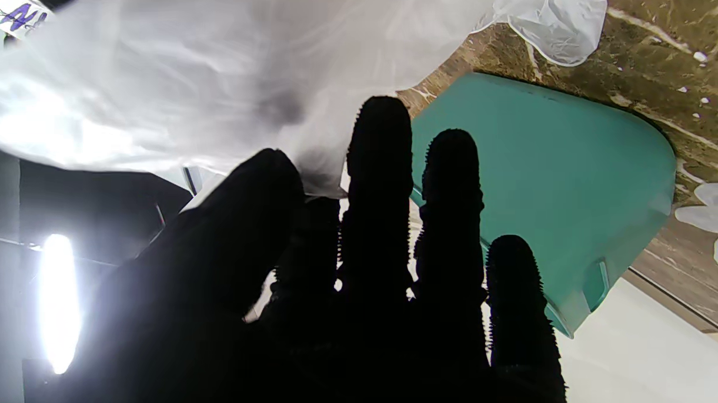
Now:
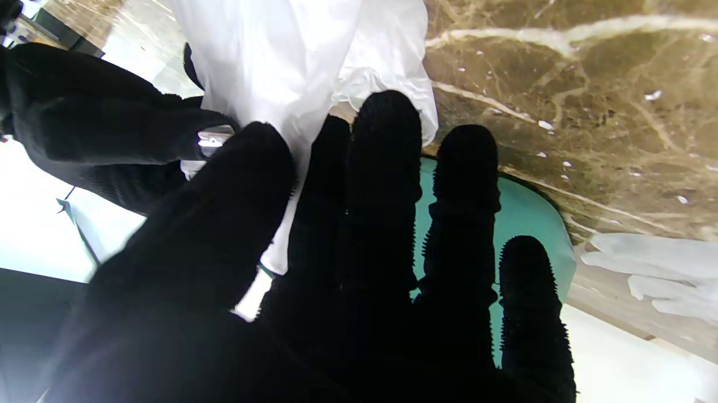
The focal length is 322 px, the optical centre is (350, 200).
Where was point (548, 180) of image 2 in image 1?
[677, 119]
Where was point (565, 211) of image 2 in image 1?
[680, 157]
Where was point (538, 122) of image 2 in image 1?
[694, 53]
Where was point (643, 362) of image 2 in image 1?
[692, 348]
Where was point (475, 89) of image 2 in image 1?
[645, 15]
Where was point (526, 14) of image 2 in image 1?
out of view
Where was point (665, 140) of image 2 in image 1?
out of view
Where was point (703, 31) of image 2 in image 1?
out of view
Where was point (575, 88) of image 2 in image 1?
out of view
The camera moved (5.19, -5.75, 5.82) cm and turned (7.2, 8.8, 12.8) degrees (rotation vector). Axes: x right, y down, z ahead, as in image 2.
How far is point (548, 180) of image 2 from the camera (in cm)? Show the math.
Same point in image 1: (677, 119)
Lens distortion: small
Without the rotation = (677, 119) rotated by (-7.2, -8.8, -12.8) degrees = (565, 113)
Parallax in y = 113 - 180 = -67 px
Pixels from centre = 113 - 200 = -87 px
Depth = (focal length · move down - pixels from centre · move ahead) / parallax = (322 · (-5.75) - (-87) · 5.82) / (-67) = (-1851.5 - (-506.34)) / (-67) = -1345.16 / (-67) = 20.1 cm
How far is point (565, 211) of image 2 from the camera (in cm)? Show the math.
Same point in image 1: (680, 157)
Lens distortion: small
Without the rotation = (680, 157) rotated by (-7.2, -8.8, -12.8) degrees = (577, 144)
Parallax in y = 144 - 211 = -67 px
Pixels from centre = 144 - 200 = -56 px
Depth = (focal length · move down - pixels from centre · move ahead) / parallax = (322 · (-5.75) - (-56) · 5.82) / (-67) = (-1851.5 - (-325.92)) / (-67) = -1525.58 / (-67) = 22.8 cm
